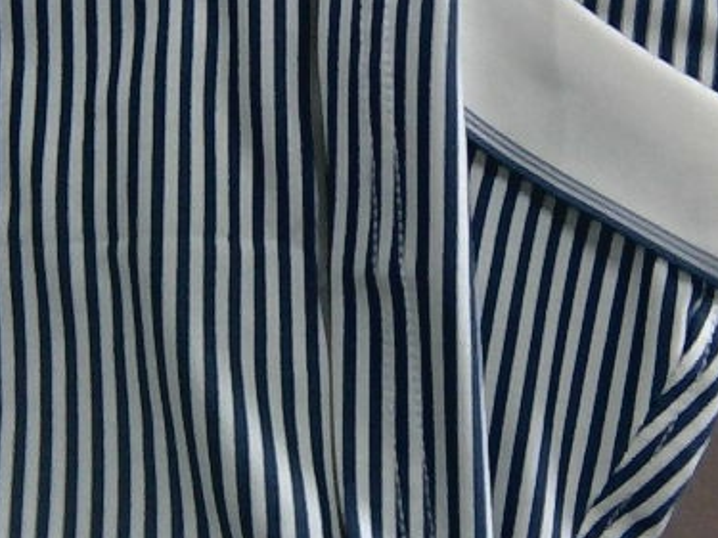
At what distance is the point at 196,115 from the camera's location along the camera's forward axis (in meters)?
0.21

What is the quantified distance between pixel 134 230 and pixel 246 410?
0.163 ft

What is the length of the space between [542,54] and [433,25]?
0.04 meters

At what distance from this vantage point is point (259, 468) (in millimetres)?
204

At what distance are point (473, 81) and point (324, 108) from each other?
0.04m

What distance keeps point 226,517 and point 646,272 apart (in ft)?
0.37

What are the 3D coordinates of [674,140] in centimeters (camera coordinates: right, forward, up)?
(7.4, 21.0, 3.0)

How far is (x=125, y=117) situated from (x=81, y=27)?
0.03 m

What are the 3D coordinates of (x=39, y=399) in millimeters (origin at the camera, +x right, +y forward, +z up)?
(-77, 213, -31)

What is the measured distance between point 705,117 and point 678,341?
5.3 cm

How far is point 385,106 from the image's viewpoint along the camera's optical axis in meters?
0.20

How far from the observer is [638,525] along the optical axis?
0.22m

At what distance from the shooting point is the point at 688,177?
0.21m

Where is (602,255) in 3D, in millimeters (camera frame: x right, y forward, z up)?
(58, 215, 3)

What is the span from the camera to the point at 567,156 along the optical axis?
0.21 meters

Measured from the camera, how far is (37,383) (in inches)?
8.41

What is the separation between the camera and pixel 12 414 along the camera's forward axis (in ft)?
0.70

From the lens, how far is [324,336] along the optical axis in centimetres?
21.4
